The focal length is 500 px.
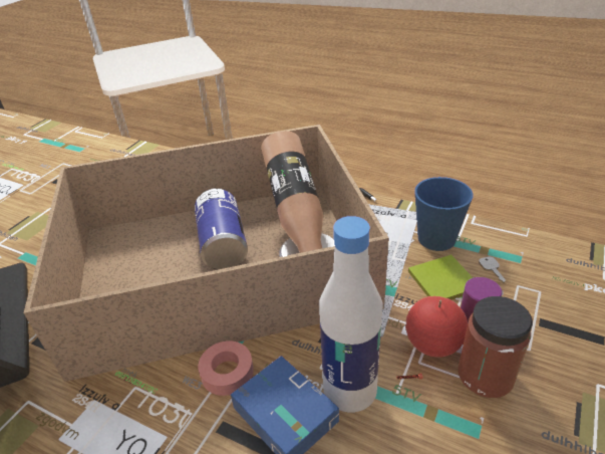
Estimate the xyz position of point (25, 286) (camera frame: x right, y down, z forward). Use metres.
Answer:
(-0.392, 0.085, 0.706)

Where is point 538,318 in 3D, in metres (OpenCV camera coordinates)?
(0.294, 0.115, 0.626)

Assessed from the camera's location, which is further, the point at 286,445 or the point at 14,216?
the point at 14,216

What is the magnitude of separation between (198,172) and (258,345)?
31.7cm

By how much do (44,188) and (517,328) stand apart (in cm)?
83.4

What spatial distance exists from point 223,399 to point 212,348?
0.062 meters

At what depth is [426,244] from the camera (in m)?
0.734

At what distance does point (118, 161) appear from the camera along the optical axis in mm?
756

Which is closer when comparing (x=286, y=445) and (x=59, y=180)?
(x=286, y=445)

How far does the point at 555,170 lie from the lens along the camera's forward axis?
6.554 feet

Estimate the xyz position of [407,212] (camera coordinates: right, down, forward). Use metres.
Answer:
(0.170, -0.023, 0.810)

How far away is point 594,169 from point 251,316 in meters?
1.876

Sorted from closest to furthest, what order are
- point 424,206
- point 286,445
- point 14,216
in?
point 286,445 < point 424,206 < point 14,216

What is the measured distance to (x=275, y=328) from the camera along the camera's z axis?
62.3 centimetres

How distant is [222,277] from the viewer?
0.551 m

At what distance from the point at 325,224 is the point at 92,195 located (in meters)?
0.367

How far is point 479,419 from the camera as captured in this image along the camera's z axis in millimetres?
525

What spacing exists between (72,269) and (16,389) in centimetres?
16.8

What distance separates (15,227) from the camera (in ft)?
2.742

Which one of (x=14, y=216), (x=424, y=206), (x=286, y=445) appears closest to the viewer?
(x=286, y=445)

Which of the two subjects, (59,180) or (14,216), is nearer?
(59,180)

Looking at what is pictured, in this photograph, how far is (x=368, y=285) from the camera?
448 millimetres

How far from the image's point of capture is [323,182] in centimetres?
83.7
